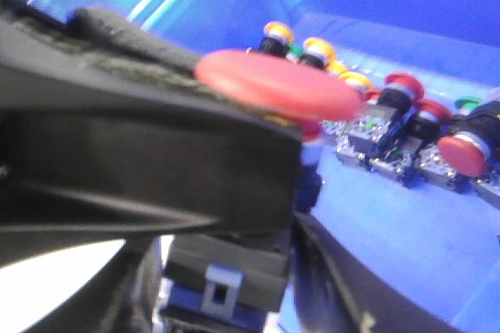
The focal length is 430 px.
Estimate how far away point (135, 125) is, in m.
0.083
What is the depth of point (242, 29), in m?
0.558
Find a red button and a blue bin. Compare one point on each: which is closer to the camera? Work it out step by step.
Red button: at (258, 79), depth ≈ 8.5 cm
Blue bin: at (407, 3), depth ≈ 45.7 cm
Depths: 8.5 < 45.7
Closer to the camera: red button
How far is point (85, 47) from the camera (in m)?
0.113
